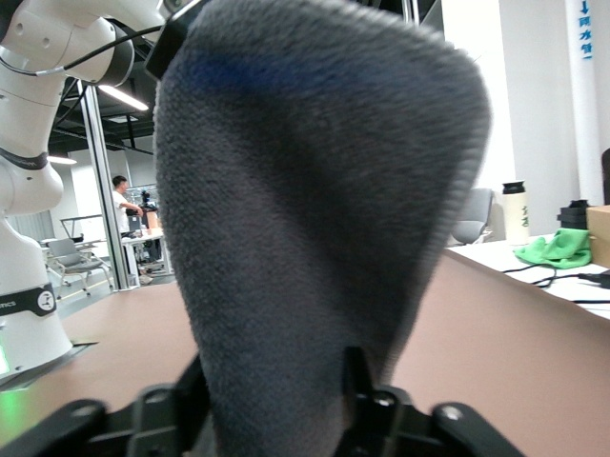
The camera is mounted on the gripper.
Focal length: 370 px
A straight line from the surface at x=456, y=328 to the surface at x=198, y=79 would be five hundred ninety-five millimetres long.
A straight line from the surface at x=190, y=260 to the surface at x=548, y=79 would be two thousand eight hundred sixty-three millimetres long.
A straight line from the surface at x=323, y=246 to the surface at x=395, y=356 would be fifty-three millimetres long.
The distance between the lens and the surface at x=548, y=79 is two thousand three hundred fifteen millimetres.
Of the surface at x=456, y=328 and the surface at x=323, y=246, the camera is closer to the surface at x=323, y=246.
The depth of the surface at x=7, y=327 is six hundred thirty-six millimetres.
